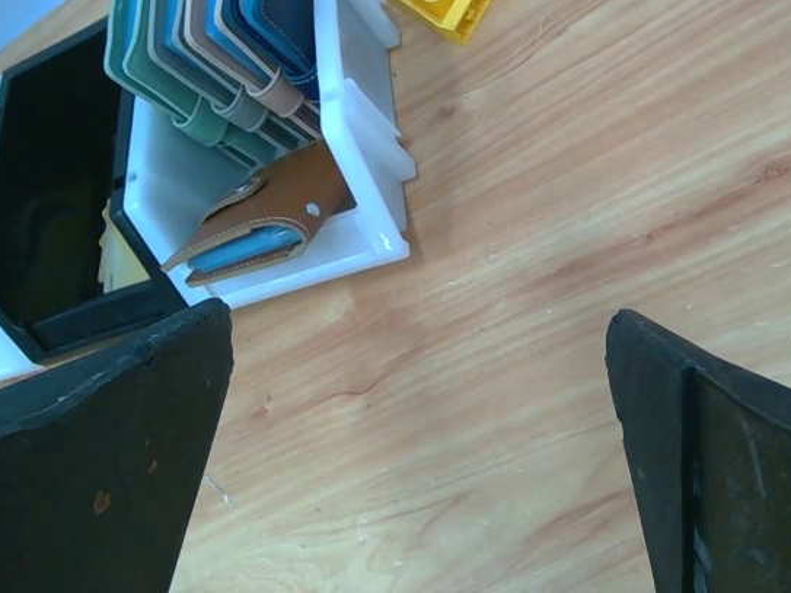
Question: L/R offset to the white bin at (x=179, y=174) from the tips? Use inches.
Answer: Left by 5.0 inches

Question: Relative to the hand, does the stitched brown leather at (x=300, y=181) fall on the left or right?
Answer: Left

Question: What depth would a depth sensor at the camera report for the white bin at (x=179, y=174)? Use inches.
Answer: 12.4 inches

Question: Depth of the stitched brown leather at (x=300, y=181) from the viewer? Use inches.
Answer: 11.8 inches

